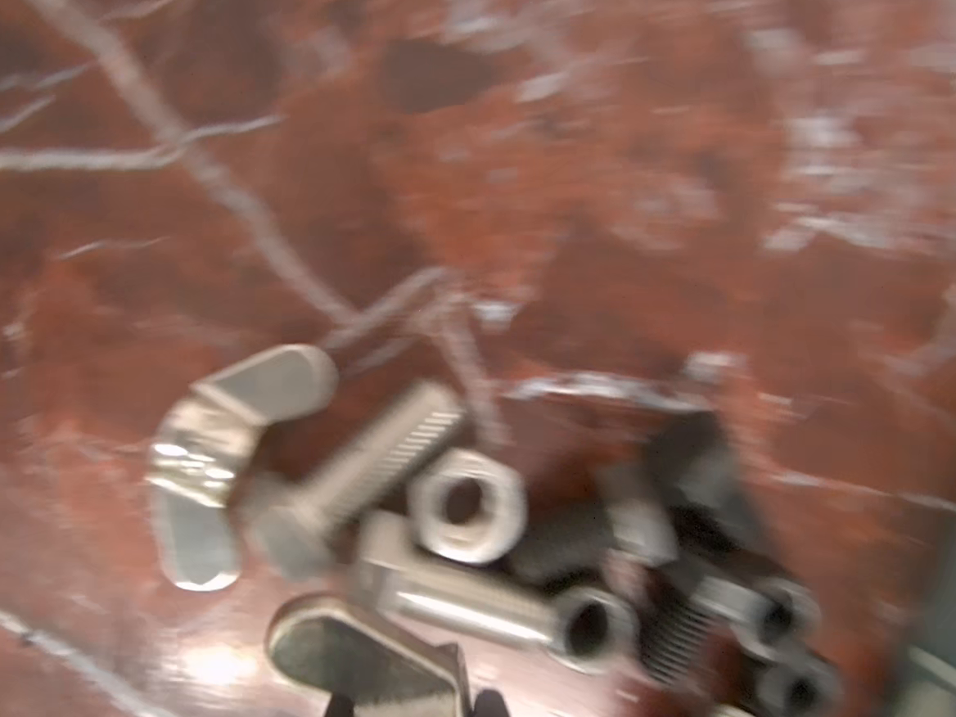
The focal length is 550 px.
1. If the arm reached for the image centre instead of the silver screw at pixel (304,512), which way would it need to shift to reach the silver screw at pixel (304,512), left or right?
Left.
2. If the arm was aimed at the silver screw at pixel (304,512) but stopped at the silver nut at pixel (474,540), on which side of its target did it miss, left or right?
Right.
